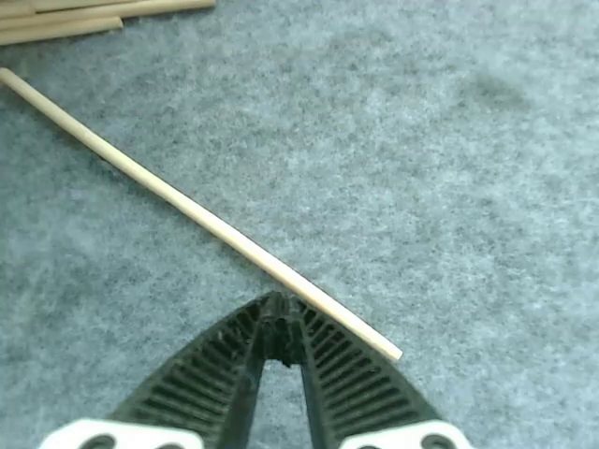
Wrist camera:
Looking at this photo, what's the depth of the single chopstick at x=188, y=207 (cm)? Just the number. 15.6
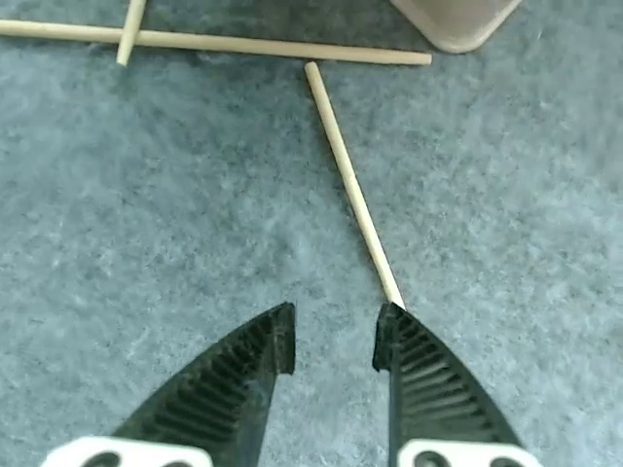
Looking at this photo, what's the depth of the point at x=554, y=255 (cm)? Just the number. 20.4
